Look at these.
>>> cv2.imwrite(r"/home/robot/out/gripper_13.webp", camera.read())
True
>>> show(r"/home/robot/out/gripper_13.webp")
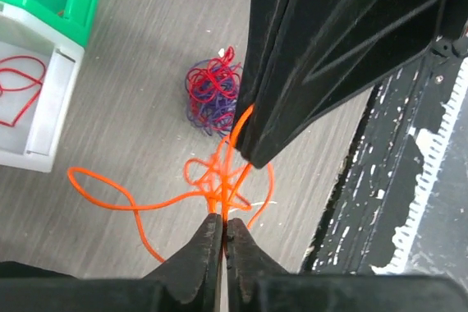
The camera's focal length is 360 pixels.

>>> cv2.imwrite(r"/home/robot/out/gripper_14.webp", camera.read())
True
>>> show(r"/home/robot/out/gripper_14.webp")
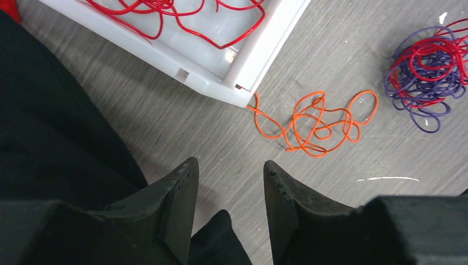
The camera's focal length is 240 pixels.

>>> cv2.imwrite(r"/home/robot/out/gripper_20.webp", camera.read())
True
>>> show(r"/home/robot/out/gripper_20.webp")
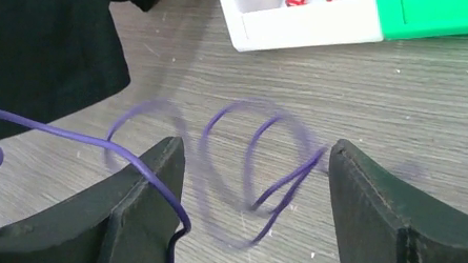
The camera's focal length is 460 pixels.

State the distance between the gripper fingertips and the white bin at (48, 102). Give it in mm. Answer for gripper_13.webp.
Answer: approx. 240 millimeters
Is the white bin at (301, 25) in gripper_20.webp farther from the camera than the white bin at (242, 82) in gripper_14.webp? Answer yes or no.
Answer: yes
